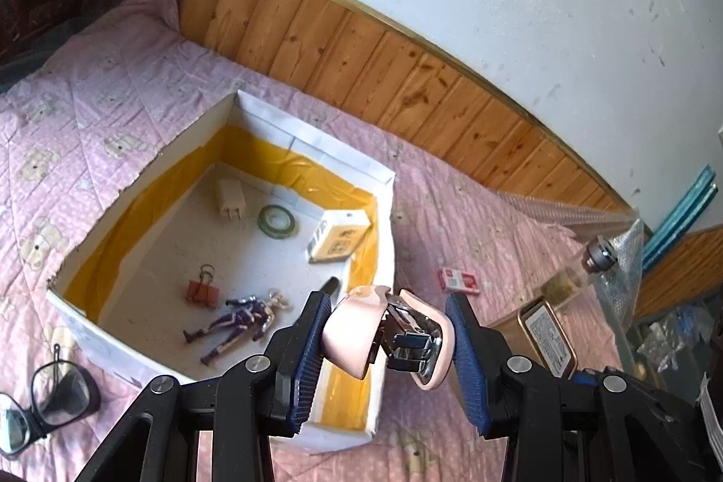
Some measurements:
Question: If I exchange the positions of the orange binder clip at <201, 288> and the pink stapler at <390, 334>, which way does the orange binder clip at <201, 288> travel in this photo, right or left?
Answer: Right

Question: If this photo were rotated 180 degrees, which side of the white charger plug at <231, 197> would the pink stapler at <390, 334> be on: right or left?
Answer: Left

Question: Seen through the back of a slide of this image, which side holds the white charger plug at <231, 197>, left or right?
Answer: Right

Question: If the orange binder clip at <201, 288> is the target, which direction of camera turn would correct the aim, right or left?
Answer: Left

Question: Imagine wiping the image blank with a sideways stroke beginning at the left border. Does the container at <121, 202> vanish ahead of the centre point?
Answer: Yes

